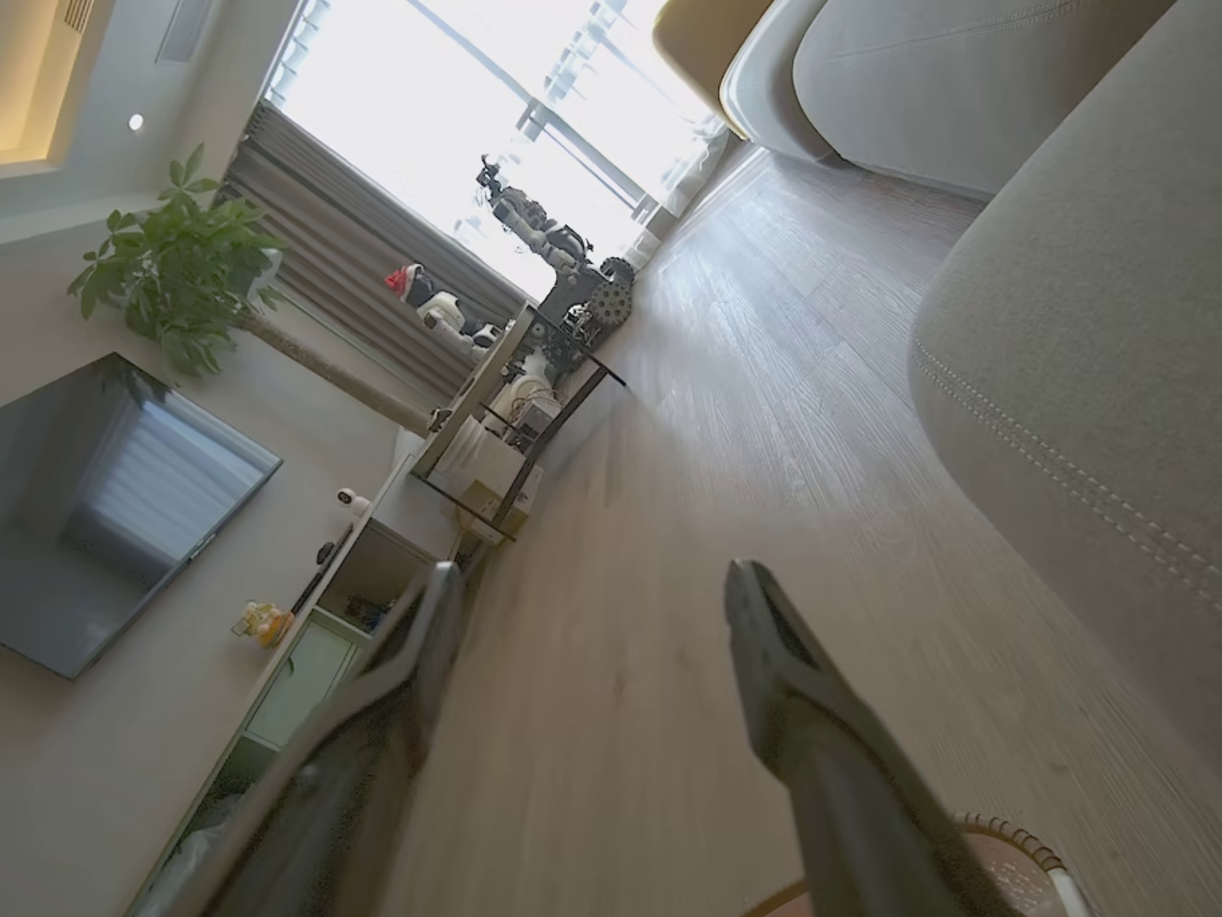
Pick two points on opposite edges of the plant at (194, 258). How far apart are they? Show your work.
Physical size ≈ 90.6 cm
Opposite edges: (131, 329), (247, 199)
Apparent size = √((247 − 131)² + (329 − 199)²) = 174 px
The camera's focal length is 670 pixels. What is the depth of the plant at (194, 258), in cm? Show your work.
Distance = focal length × physical size / apparent size = 670 × 90.6 / 174 = 348.9 cm
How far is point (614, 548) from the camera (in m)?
1.645
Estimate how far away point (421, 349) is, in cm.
411.6
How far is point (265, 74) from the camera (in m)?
3.668
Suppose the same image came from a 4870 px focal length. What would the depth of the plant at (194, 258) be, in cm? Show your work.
Distance = focal length × physical size / apparent size = 4870 × 90.6 / 174 = 2535.8 cm
